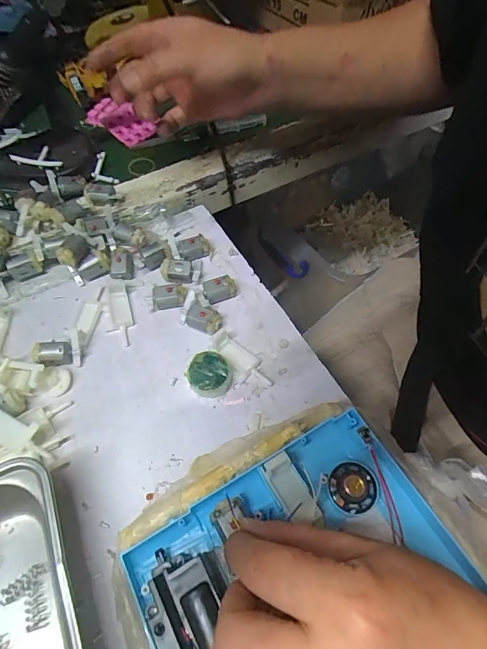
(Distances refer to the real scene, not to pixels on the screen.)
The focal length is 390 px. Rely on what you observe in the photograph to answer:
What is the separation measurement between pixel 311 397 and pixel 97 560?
0.597ft

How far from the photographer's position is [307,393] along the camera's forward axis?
30.4 cm

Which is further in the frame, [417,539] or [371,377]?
[371,377]

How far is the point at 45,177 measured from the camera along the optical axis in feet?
1.315

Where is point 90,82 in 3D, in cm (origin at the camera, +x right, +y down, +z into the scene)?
(-18.8, -29.8, 47.6)

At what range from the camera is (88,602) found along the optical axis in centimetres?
23.4

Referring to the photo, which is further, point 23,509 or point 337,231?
point 337,231

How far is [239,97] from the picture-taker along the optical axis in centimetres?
32.9

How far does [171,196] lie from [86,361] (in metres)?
0.191

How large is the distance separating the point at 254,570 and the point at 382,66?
0.401m

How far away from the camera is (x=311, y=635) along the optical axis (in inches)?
5.50

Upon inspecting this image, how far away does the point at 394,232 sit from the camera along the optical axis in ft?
3.442

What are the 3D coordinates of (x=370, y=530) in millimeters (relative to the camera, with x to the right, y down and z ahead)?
(77, 125, 234)

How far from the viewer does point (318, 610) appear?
0.142m

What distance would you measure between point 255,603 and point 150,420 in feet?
0.519

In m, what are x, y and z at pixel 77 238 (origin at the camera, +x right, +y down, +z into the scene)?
(-0.146, -0.075, 0.340)

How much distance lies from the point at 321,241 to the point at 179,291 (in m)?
0.751

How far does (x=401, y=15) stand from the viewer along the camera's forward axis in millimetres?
342

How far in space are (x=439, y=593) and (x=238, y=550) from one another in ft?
0.274

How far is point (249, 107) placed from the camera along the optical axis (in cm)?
34.4

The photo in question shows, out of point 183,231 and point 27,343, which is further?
point 183,231

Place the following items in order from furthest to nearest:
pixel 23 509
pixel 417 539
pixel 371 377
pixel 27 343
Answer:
1. pixel 371 377
2. pixel 27 343
3. pixel 23 509
4. pixel 417 539

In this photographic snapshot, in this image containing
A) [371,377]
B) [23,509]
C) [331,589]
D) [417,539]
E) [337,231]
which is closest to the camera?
[331,589]
